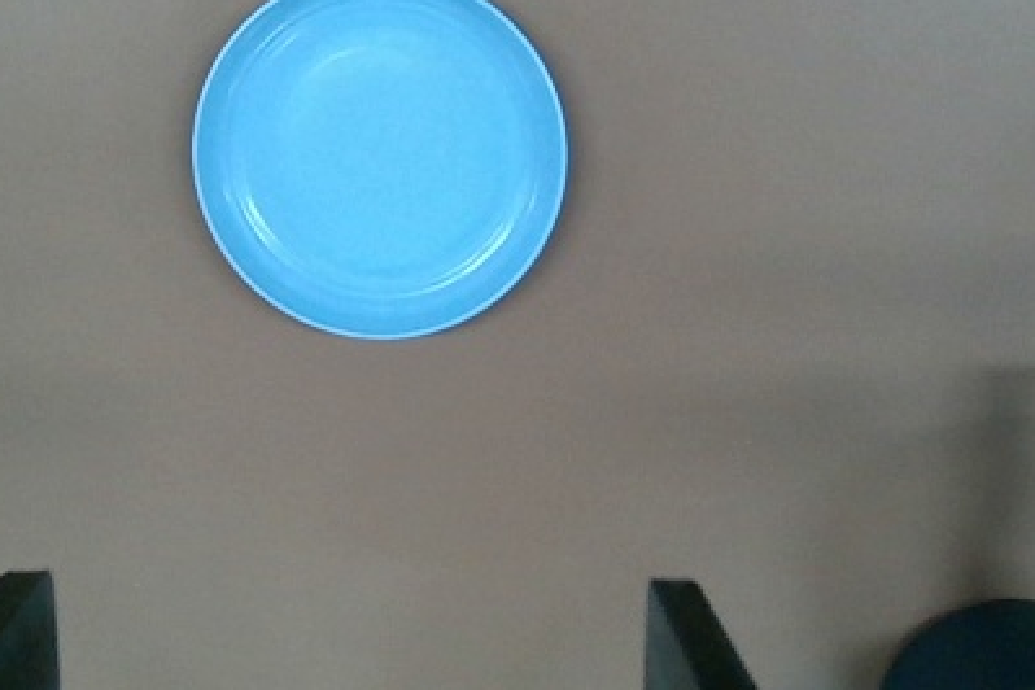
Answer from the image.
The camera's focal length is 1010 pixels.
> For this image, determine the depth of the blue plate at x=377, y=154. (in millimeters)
~550 millimeters
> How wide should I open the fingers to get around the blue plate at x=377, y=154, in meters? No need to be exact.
~0.20 meters
